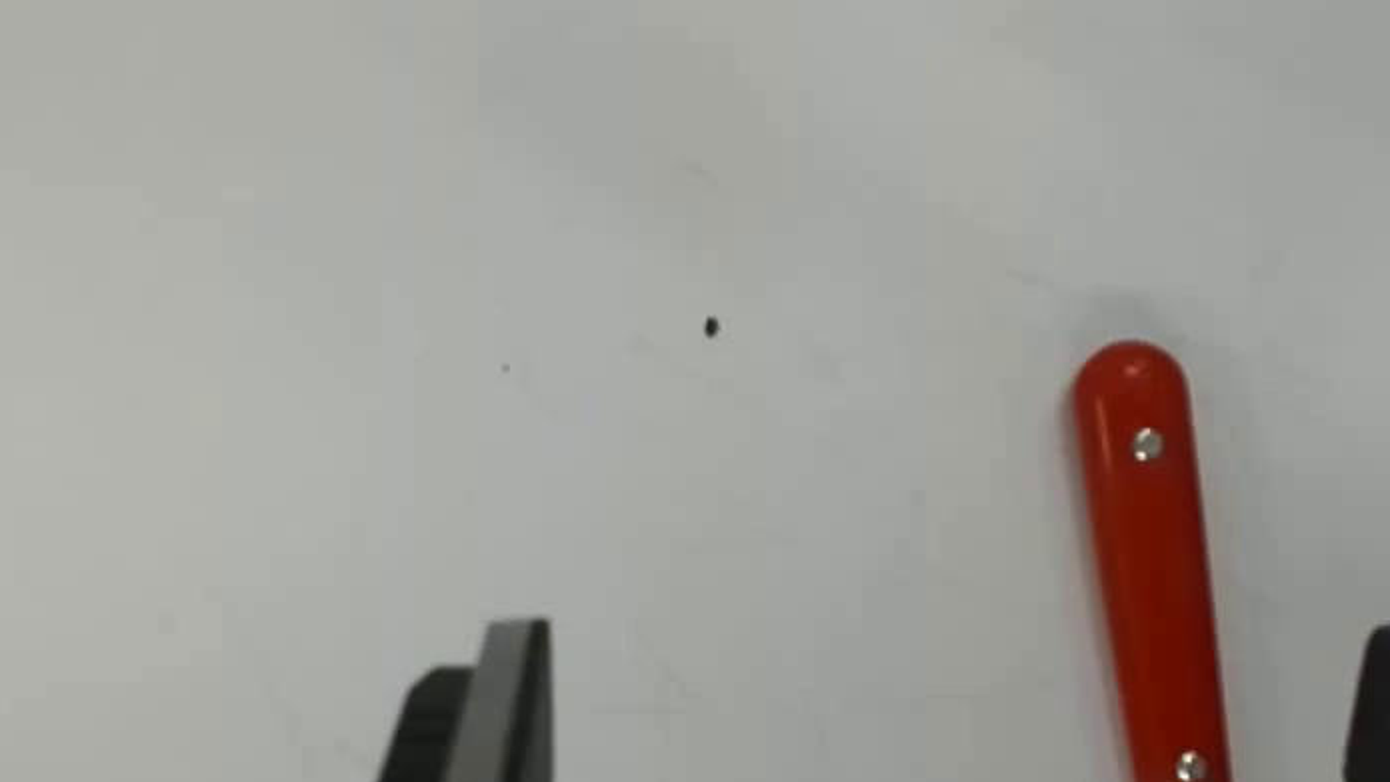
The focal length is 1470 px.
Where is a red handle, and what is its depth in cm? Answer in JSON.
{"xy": [1161, 615], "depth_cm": 23.1}
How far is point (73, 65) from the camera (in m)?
0.258
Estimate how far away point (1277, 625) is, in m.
0.239
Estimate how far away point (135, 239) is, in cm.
25.6
